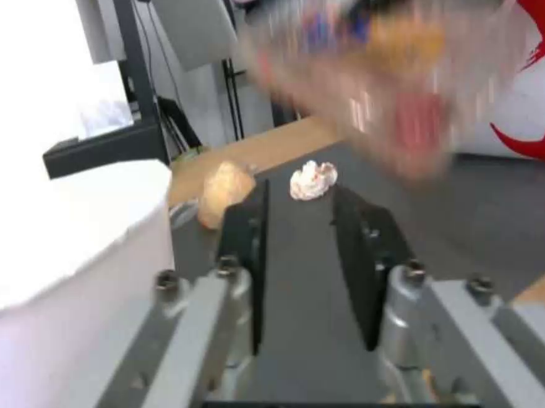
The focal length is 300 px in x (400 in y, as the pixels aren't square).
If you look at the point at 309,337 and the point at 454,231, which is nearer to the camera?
the point at 309,337

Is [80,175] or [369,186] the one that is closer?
[80,175]

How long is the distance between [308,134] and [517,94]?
0.409m

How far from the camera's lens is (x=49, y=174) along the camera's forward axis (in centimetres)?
53.6

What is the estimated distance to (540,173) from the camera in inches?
13.17

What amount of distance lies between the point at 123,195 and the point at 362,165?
33.2 cm

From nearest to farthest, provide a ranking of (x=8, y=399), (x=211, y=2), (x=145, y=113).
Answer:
1. (x=8, y=399)
2. (x=145, y=113)
3. (x=211, y=2)

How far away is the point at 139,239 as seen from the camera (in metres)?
0.204

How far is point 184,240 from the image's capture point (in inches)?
14.97

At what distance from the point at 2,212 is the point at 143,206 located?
0.142m

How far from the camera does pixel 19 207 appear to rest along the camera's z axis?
0.312 m

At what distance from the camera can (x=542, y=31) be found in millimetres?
293

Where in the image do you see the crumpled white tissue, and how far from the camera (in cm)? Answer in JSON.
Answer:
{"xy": [313, 178], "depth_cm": 40.0}

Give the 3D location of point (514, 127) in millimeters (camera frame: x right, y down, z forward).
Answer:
(282, -67, 341)

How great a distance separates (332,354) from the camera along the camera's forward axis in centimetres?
20.5

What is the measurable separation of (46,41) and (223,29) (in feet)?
4.167

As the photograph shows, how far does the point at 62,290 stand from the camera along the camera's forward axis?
163 mm

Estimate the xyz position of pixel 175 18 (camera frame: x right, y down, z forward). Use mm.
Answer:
(-572, -822, 1776)
